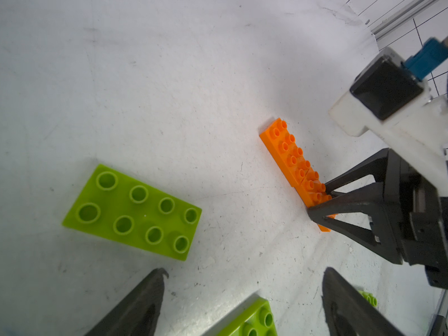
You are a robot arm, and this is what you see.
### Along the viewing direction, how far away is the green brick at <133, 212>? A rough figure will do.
10 cm.

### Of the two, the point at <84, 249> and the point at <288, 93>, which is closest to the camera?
The point at <84, 249>.

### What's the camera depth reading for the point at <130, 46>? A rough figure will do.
13 cm.

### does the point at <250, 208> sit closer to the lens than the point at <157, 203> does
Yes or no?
No.

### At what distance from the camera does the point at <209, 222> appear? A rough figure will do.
14 cm.

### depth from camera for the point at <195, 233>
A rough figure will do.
13 cm.

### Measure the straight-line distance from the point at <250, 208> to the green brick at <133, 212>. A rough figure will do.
9 cm.

